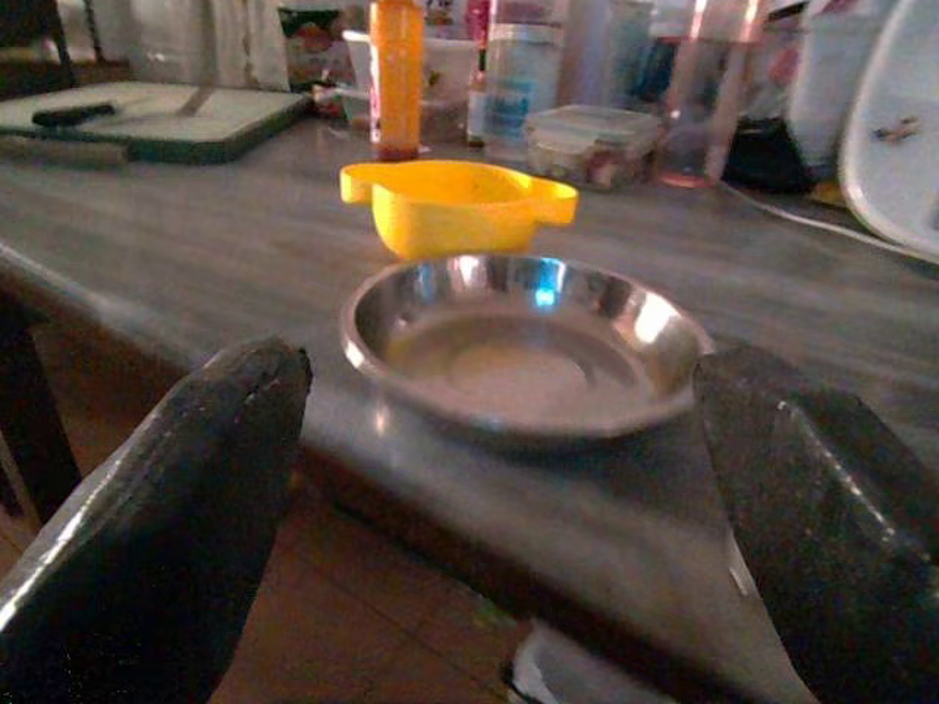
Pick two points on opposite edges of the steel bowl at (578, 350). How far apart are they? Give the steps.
True size ≈ 14.2 cm
Opposite edges: (345, 350), (712, 350)
Size in the image = 712 - 345 = 367 px
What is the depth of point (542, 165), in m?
0.558
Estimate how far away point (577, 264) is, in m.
0.291
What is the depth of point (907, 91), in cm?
43.4
